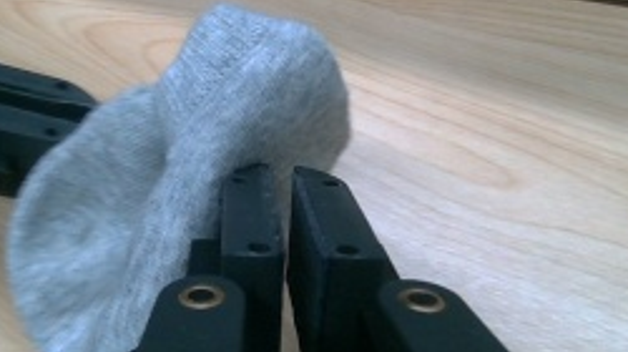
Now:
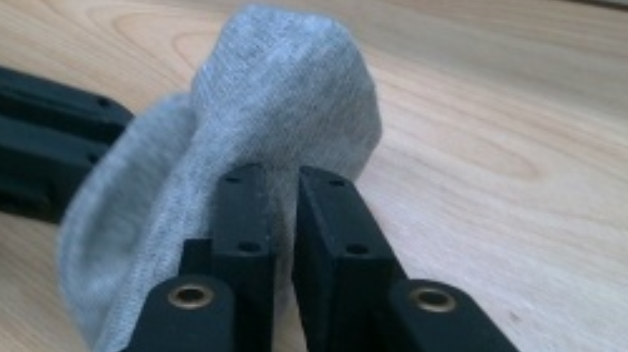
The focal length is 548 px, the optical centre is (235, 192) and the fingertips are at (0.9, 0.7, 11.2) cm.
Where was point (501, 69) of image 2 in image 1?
[479, 70]
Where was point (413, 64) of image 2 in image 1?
[387, 67]
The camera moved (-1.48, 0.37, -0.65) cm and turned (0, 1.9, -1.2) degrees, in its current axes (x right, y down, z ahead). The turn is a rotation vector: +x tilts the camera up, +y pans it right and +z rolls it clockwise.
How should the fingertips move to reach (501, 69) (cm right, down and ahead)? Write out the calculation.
In image 1: (479, 70)
Lens distortion: small
Without the rotation = (479, 70) rotated by (0, -1.9, 1.2) degrees = (460, 77)
Shift in x = 460 − 501 = -41 px
Pixels from centre = 460 − 235 = 225 px
Depth = (focal length × move right − pixels from centre × move ahead) / shift = (548 × (-1.48) − 225 × (-0.65)) / (-41) = (-811.04 − (-146.25)) / (-41) = -664.79 / (-41) = 16.2 cm
Right of the camera = (x − centre x) × depth / focal length = (501 − 235) × 16.2 / 548 = 7.9 cm
Down from the camera = (y − centre y) × depth / focal length = (69 − 192) × 16.2 / 548 = -3.6 cm
Offset = (right, down, depth) − fingertips = (7.9, -3.6, 16.2) − (0.9, 0.7, 11.2) = (7.0, -4.3, 5.0) cm
Would the fingertips close on that exact spot? no
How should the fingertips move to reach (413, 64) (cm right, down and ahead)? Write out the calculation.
In image 1: (387, 67)
Lens distortion: small
Without the rotation = (387, 67) rotated by (0, -1.9, 1.2) degrees = (370, 71)
Shift in x = 370 − 413 = -43 px
Pixels from centre = 370 − 235 = 135 px
Depth = (focal length × move right − pixels from centre × move ahead) / shift = (548 × (-1.48) − 135 × (-0.65)) / (-43) = (-811.04 − (-87.75)) / (-43) = -723.29 / (-43) = 16.8 cm
Right of the camera = (x − centre x) × depth / focal length = (413 − 235) × 16.8 / 548 = 5.5 cm
Down from the camera = (y − centre y) × depth / focal length = (64 − 192) × 16.8 / 548 = -3.9 cm
Offset = (right, down, depth) − fingertips = (5.5, -3.9, 16.8) − (0.9, 0.7, 11.2) = (4.6, -4.6, 5.6) cm
Would the fingertips close on that exact spot? no
